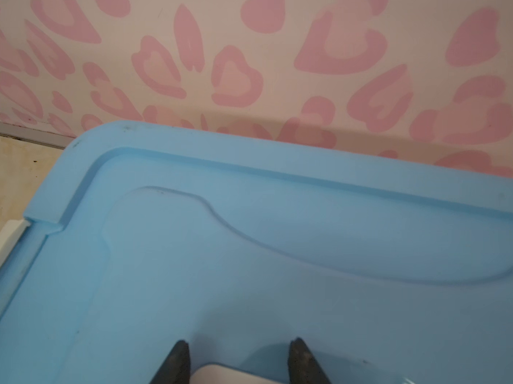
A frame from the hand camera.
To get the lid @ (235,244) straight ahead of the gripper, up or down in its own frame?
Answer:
To aim directly at the lid @ (235,244), the end effector must shift, in its own frame, up.
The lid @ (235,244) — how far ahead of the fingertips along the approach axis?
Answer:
In the gripper's forward direction, the gap from the tips to the lid @ (235,244) measures 33mm.
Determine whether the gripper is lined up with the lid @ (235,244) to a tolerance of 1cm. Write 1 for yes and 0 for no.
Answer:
0
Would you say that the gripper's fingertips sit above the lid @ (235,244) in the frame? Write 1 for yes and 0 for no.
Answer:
0.
